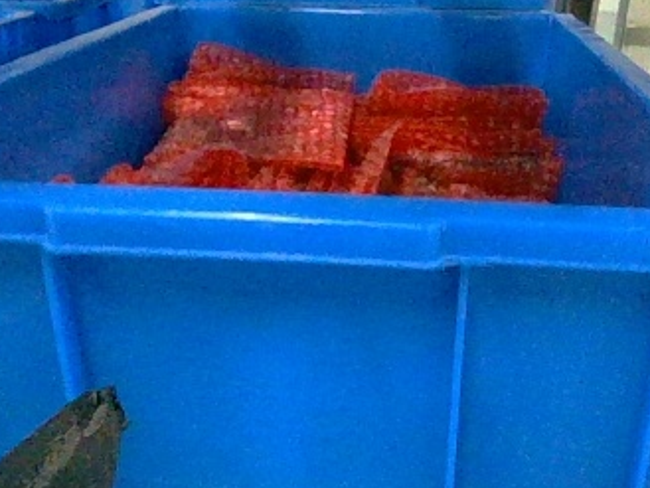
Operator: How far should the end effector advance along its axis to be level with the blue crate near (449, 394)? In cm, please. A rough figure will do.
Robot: Approx. 13 centimeters.
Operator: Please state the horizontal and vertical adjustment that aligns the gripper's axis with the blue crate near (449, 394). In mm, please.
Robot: 19 millimeters right and 110 millimeters down.
